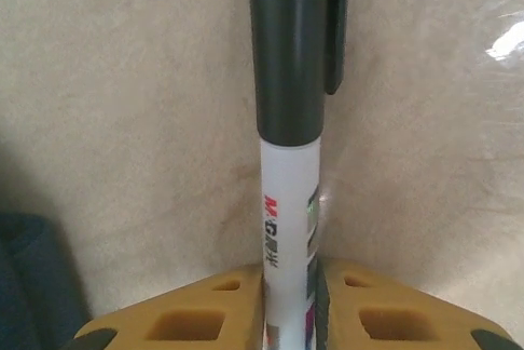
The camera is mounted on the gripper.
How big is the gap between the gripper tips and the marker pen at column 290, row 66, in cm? 5.5
